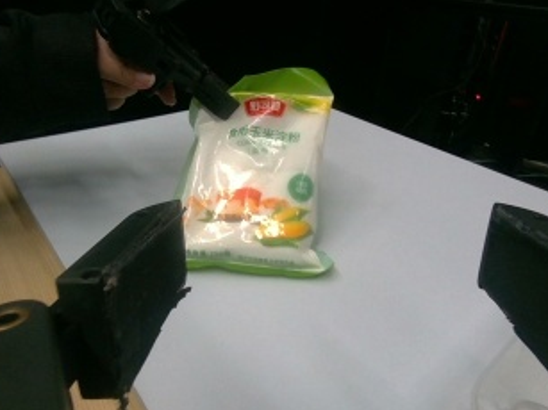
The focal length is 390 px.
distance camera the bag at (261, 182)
about 13.6 in

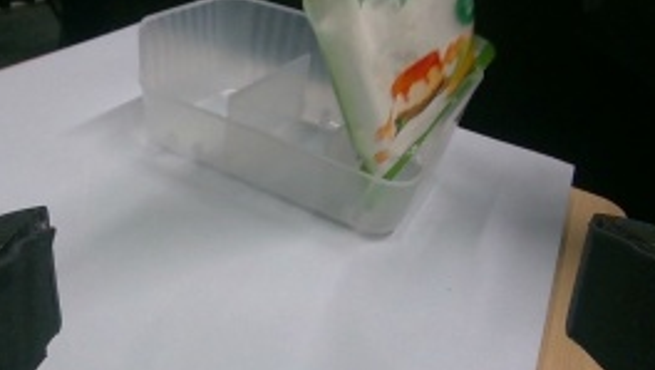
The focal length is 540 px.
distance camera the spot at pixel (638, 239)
about 3.3 in

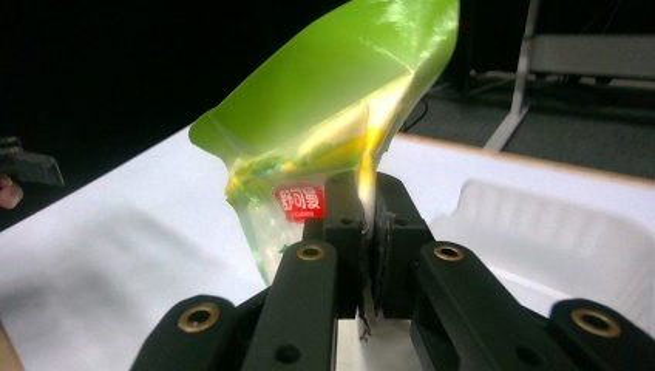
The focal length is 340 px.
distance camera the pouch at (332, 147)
about 5.0 in

